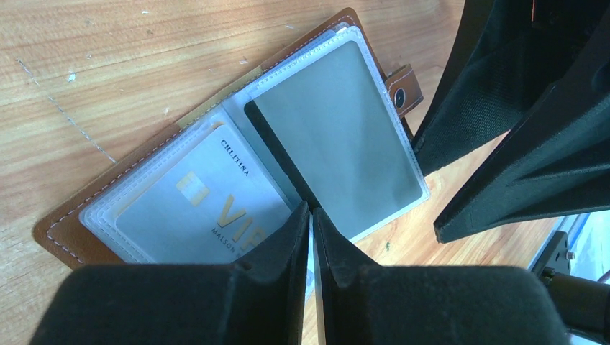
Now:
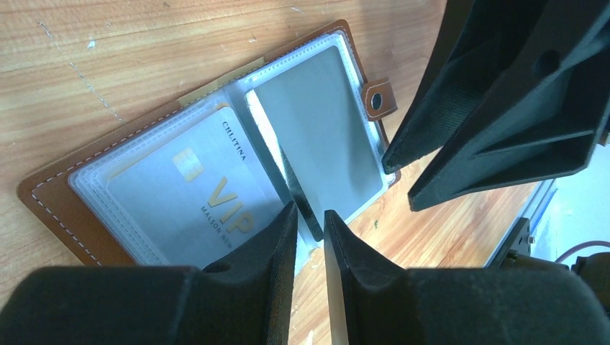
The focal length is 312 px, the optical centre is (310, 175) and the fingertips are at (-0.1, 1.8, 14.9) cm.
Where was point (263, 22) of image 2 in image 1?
[255, 43]
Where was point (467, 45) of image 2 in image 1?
[488, 47]
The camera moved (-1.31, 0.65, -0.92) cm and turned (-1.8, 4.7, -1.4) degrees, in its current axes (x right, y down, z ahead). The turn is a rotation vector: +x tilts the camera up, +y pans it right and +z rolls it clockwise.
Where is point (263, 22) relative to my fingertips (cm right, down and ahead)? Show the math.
In image 1: (255, 43)
Lens distortion: small
With the camera's turn undone = (255, 43) rotated by (1.8, -4.7, 1.4) degrees = (231, 27)
Disparity in x = 231 - 263 = -32 px
Pixels from centre = 231 - 310 = -79 px
Depth = (focal length × move right - pixels from centre × move ahead) / disparity = (312 × (-1.31) - (-79) × (-0.92)) / (-32) = (-408.72 - 72.68) / (-32) = -481.4 / (-32) = 15.0 cm
Right of the camera = (x - centre x) × depth / focal length = (263 - 310) × 15.0 / 312 = -2.3 cm
Down from the camera = (y - centre y) × depth / focal length = (22 - 175) × 15.0 / 312 = -7.4 cm
Offset = (right, down, depth) - fingertips = (-2.3, -7.4, 15.0) - (-0.1, 1.8, 14.9) = (-2.2, -9.2, 0.1) cm
Between the fingers? no
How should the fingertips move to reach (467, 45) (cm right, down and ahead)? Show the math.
In image 1: (488, 47)
Lens distortion: small
With the camera's turn undone = (488, 47) rotated by (1.8, -4.7, 1.4) degrees = (461, 45)
Disparity in x = 461 - 467 = -6 px, too small to triangulate
Depth by eye ≈ 14.4 cm
Right of the camera ≈ 7.4 cm
Down from the camera ≈ -6.1 cm
Offset = (right, down, depth) - fingertips = (7.4, -6.1, 14.4) - (-0.1, 1.8, 14.9) = (7.5, -7.9, -0.5) cm
Between the fingers? no
